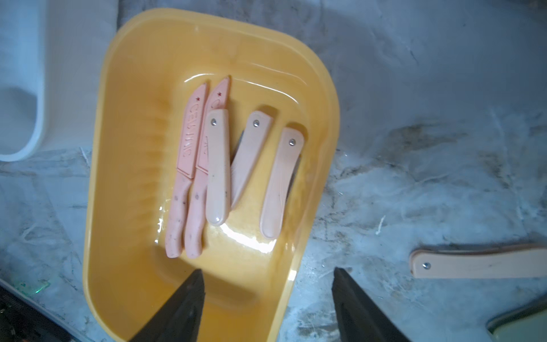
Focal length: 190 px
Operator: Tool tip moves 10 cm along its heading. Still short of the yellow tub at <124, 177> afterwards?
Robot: no
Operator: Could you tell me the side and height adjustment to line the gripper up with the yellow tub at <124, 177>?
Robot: 12.5 cm left / 0.9 cm up
